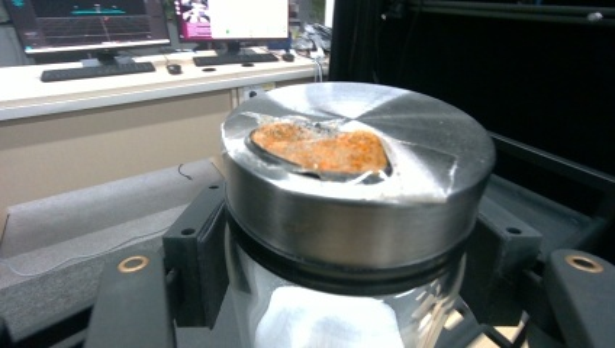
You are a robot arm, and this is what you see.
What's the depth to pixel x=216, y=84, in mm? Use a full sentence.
The range from the camera to pixel x=216, y=84 is 1440 mm.
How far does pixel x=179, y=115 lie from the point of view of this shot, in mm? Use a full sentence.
Relative to the camera, pixel x=179, y=115 sits at a depth of 1428 mm.
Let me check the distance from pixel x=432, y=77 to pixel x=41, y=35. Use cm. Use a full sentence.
The real-world distance between pixel x=432, y=77 and pixel x=41, y=35 is approximately 213.6 cm.
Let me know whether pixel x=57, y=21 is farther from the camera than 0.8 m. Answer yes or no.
Yes
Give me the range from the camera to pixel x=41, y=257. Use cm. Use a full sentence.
Looking through the camera, pixel x=41, y=257 is about 143.9 cm away.
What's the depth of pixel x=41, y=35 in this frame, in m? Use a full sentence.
Pixel x=41, y=35 sits 1.796 m from the camera.
